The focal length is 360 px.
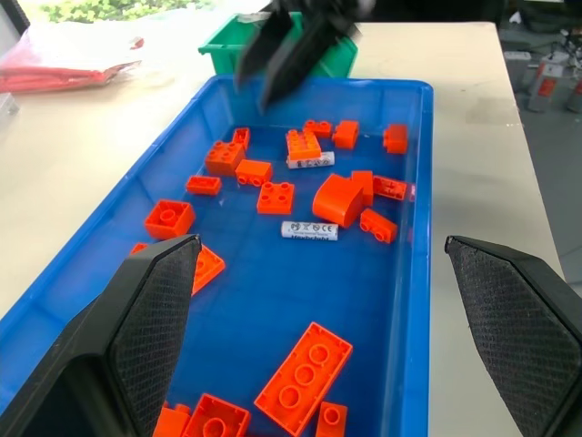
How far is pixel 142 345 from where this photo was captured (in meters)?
0.065

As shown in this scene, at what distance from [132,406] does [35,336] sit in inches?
7.37

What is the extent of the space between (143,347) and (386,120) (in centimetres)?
34.3

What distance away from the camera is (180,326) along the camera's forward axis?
8.4 centimetres

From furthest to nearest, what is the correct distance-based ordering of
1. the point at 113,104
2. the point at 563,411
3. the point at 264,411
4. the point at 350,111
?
the point at 113,104, the point at 350,111, the point at 264,411, the point at 563,411

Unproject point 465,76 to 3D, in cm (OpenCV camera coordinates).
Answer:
(23.1, -19.6, 46.8)

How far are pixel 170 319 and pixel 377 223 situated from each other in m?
0.214

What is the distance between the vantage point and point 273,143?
1.221 feet

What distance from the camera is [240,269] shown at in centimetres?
26.9

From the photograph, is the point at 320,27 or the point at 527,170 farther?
the point at 527,170

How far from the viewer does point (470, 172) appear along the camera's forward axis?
0.329 metres

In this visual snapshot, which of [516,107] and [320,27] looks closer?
[320,27]

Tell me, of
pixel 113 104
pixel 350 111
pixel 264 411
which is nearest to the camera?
pixel 264 411

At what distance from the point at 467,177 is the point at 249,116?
0.230 m

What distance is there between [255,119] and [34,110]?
1.128 feet

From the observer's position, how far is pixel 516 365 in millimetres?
70

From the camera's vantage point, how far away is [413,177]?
10.22 inches

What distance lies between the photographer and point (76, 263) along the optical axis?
22.5 centimetres

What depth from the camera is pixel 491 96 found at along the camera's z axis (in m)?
0.425

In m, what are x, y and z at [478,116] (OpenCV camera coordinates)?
(0.211, -0.121, 0.397)

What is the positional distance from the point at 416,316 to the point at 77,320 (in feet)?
0.498

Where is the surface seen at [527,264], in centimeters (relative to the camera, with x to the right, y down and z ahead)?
(4.9, 0.8, 7.3)

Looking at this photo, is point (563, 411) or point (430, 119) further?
point (430, 119)
